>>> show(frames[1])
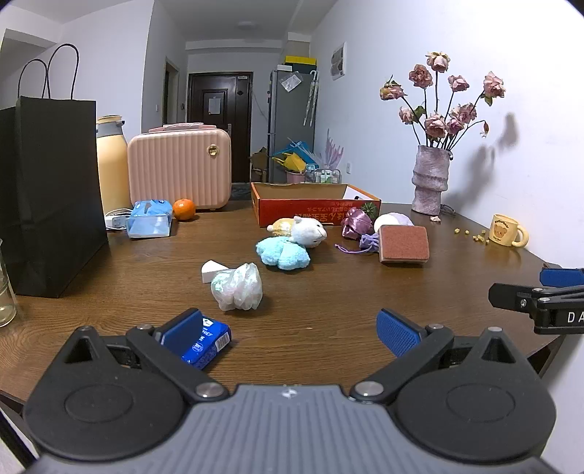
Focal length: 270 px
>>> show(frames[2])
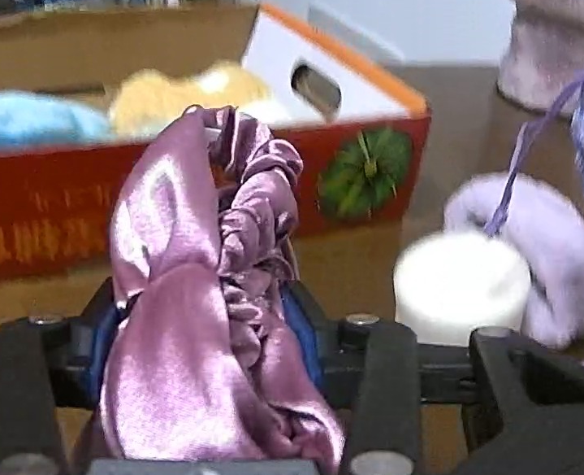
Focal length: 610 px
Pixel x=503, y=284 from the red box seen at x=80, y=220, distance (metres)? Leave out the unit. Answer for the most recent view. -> 0.183
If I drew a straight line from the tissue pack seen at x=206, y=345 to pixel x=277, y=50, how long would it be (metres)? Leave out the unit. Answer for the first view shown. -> 5.232
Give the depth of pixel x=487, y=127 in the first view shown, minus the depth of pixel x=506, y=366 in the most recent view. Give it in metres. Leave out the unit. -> 0.592
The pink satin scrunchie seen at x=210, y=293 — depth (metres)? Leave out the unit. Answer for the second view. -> 0.116
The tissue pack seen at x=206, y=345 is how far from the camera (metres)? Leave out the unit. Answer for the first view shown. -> 0.261
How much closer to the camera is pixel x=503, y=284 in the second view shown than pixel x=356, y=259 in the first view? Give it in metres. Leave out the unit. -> 0.285
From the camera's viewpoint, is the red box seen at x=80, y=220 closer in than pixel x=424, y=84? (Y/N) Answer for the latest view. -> Y
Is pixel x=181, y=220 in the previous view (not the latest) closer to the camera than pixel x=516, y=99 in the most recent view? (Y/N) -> N
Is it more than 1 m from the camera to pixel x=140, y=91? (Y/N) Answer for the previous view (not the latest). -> Y
